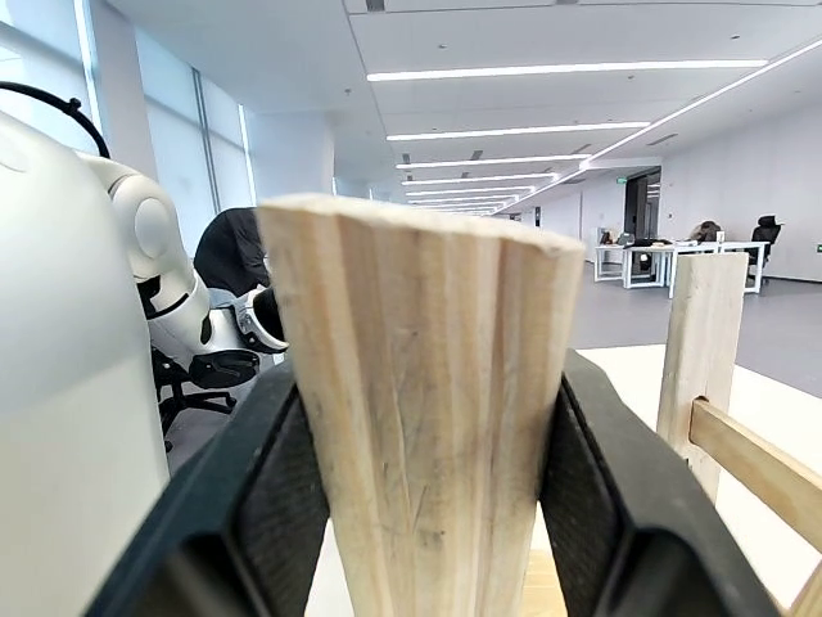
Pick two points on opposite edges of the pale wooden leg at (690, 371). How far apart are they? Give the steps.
Real size ≈ 3.4 cm
Edges: (664, 368), (730, 377)
Apparent size = √((730 - 664)² + (377 - 368)²) = 67 px
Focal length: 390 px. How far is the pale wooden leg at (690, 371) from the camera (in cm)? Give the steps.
Depth = focal length × real size / apparent size = 390 × 3.4 / 67 = 19.8 cm
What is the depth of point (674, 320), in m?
0.19
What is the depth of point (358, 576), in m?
0.09
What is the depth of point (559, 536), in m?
0.07
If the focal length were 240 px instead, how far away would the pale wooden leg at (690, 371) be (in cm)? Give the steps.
Depth = focal length × real size / apparent size = 240 × 3.4 / 67 = 12.2 cm
